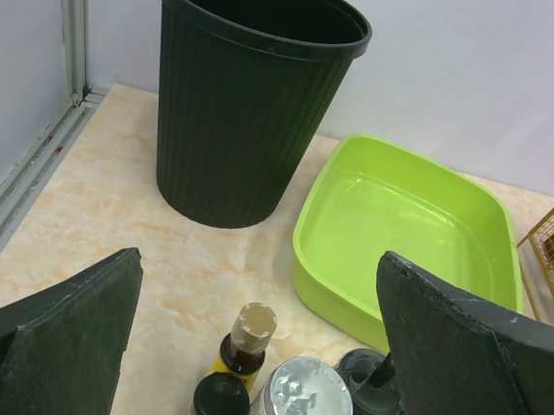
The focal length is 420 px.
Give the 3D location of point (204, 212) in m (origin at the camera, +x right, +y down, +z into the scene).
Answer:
(-0.095, 0.007, 0.536)

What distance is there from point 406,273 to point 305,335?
1.235ft

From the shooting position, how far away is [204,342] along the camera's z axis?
43.2 cm

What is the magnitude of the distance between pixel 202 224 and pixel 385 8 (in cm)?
44.5

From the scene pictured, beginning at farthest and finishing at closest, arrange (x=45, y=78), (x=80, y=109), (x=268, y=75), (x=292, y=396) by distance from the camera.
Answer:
(x=80, y=109)
(x=45, y=78)
(x=268, y=75)
(x=292, y=396)

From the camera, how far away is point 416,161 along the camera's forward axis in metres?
0.692

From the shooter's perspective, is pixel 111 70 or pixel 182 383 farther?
pixel 111 70

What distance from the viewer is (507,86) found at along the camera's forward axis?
2.440ft

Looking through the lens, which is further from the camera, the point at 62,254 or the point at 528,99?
the point at 528,99

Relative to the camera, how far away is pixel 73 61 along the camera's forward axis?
27.15 inches

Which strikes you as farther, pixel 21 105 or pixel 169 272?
pixel 21 105

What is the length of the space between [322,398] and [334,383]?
0.014 m

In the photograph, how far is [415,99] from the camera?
0.763m

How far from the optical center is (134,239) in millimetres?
500

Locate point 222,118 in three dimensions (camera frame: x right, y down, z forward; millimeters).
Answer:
(-58, -93, 433)

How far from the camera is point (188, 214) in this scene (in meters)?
0.545

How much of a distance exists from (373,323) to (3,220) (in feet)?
1.474

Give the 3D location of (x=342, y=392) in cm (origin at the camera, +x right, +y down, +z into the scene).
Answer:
(4.3, 12.2, 27.5)

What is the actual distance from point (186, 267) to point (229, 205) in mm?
95

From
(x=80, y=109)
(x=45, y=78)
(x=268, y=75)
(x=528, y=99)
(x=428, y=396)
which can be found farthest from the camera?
(x=528, y=99)

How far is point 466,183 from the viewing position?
67.9 cm

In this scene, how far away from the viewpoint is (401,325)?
0.406 ft

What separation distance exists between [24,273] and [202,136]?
0.239m
